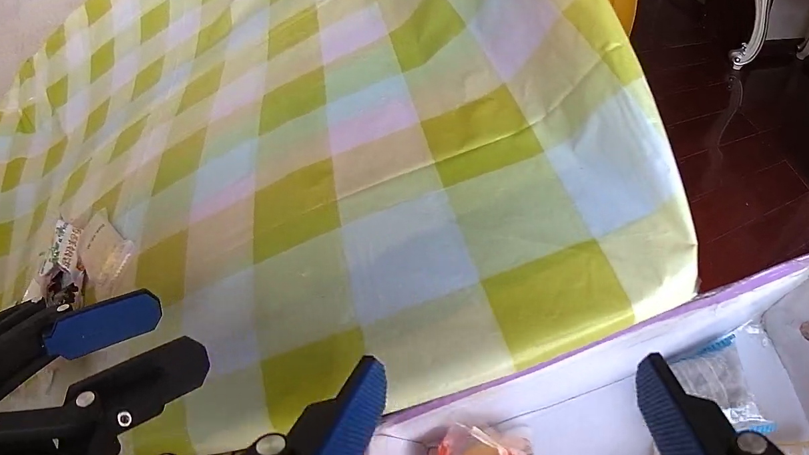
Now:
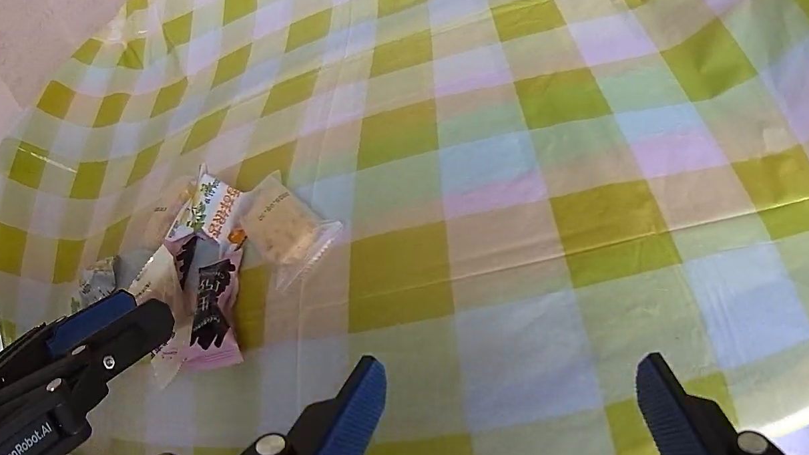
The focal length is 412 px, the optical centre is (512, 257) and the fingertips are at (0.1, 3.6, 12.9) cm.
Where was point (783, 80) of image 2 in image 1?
[487, 23]
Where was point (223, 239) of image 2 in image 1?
[72, 268]
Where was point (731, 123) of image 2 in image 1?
[434, 83]
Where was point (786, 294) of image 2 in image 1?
[449, 240]
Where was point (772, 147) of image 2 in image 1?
[473, 94]
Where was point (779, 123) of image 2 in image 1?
[483, 68]
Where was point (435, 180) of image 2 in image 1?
[191, 195]
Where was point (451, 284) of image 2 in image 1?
[184, 275]
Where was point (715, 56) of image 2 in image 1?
[432, 21]
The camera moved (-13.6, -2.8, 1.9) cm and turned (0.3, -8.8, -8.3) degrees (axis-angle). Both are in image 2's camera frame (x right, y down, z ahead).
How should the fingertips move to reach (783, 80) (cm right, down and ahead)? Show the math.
Same point in image 1: (487, 23)
Lens distortion: too large to triangulate
Depth ~ 20.7 cm
Right of the camera ~ 17.6 cm
Down from the camera ~ -11.5 cm
Offset = (right, down, depth) - fingertips = (17.6, -11.5, 20.7) - (0.1, 3.6, 12.9) = (17.5, -15.1, 7.8) cm
Would the fingertips close on that exact spot? no
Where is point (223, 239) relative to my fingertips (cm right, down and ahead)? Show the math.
Same point in image 1: (72, 268)
Lens distortion: too large to triangulate
Depth ~ 21.9 cm
Right of the camera ~ -18.7 cm
Down from the camera ~ -1.1 cm
Offset = (right, down, depth) - fingertips = (-18.7, -1.1, 21.9) - (0.1, 3.6, 12.9) = (-18.8, -4.7, 9.0) cm
Would the fingertips close on that exact spot? no
